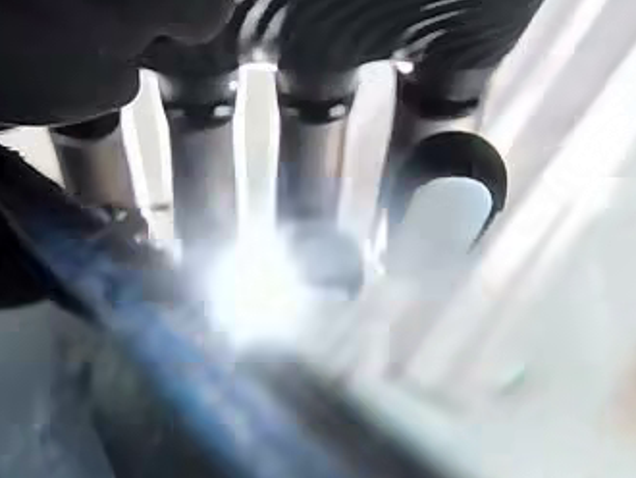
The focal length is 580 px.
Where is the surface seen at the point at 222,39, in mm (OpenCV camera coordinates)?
(-16, -33, 98)

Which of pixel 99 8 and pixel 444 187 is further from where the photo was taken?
pixel 444 187

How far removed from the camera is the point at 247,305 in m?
0.074

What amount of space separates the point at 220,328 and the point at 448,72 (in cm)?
6.0

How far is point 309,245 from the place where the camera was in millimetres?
115

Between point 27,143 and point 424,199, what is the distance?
7.7cm

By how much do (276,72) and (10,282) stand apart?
0.058 meters

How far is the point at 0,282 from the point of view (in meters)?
0.077

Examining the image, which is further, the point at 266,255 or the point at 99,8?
the point at 266,255

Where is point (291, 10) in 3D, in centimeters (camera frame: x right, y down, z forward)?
(-0.4, -3.1, 8.5)

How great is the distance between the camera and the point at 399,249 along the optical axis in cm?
12.5

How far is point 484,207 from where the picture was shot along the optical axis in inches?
4.82

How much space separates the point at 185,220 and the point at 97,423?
5.4 cm

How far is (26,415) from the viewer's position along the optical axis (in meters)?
0.069

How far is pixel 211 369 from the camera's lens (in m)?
0.063

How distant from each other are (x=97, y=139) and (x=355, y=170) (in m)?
0.052

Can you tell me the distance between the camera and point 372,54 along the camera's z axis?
0.313ft

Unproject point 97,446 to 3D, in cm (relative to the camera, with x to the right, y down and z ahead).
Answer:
(-2.6, 2.5, 6.5)

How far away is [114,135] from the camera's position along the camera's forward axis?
0.365 feet
